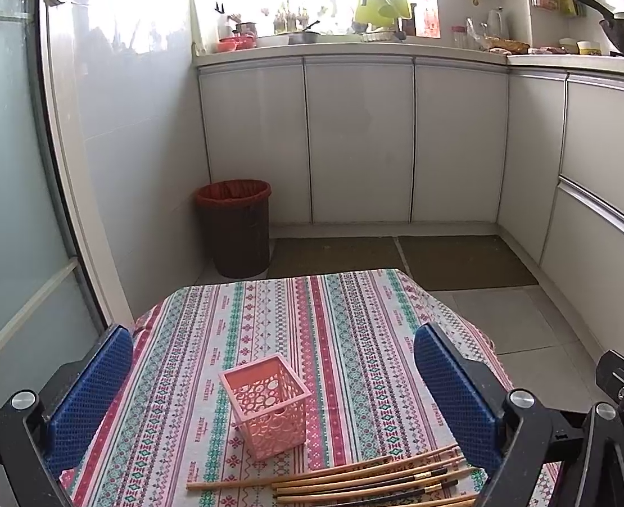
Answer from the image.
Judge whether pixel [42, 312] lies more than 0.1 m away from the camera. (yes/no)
yes
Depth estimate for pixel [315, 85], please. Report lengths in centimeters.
111.3 cm
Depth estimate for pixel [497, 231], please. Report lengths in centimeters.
135.1 cm
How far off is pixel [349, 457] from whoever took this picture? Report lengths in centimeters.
35.6 cm
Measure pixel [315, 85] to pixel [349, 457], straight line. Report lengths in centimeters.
111.9 cm
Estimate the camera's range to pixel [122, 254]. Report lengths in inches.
28.1 in
